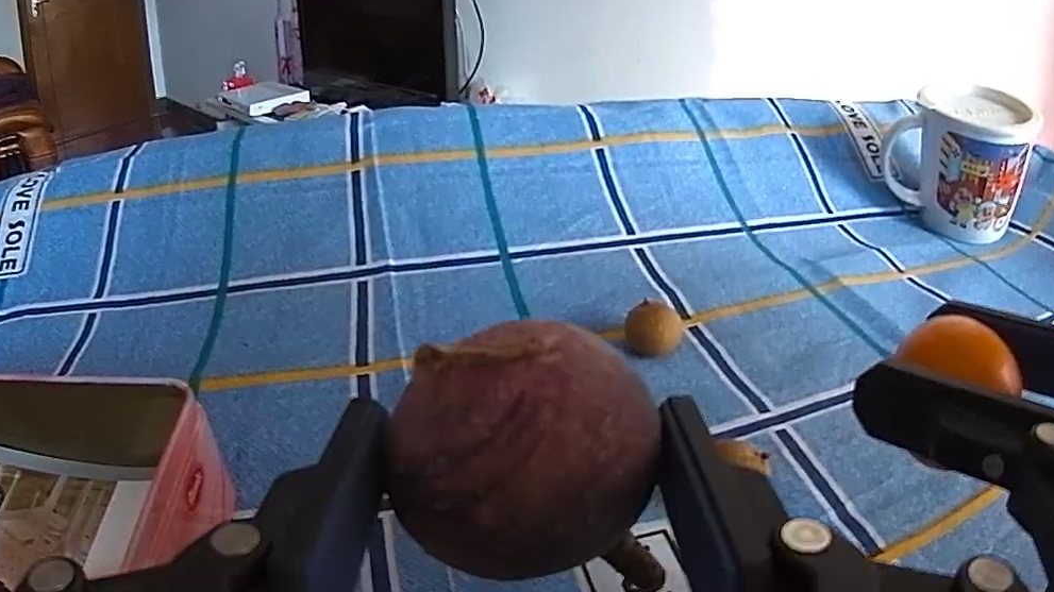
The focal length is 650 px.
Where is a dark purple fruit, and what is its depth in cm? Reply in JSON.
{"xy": [524, 452], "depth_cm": 9.2}
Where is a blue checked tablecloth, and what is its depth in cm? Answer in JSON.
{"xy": [434, 266], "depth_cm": 34.6}
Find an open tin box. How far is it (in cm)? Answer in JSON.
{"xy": [40, 404], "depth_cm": 18.9}
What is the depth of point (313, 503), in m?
0.083
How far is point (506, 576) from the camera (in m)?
0.098
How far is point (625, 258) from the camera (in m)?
0.362
